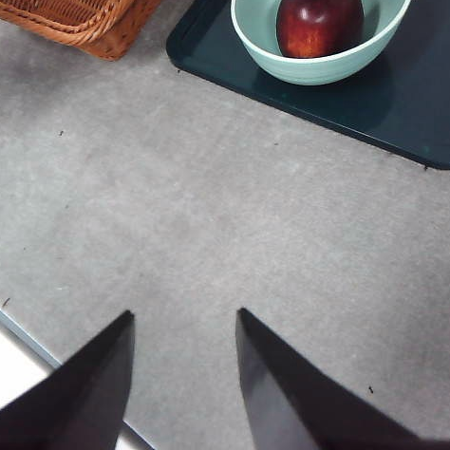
Q1. If the basket at pixel (101, 25) were pushed to the right in the image, would it end up nearer the photo's centre?
A1. Yes.

Q2. Pushed sideways the long way to the frame's border, which border does the tray at pixel (410, 103) hit, left or right?
A2. Left.

Q3. Pulling the basket at pixel (101, 25) toward the side edge of the photo it's closest to: left or right?
A3. Left.

Q4. To drop the tray at pixel (410, 103) out of the shot soonest, which way should the camera pan, left or right?
A4. Left.

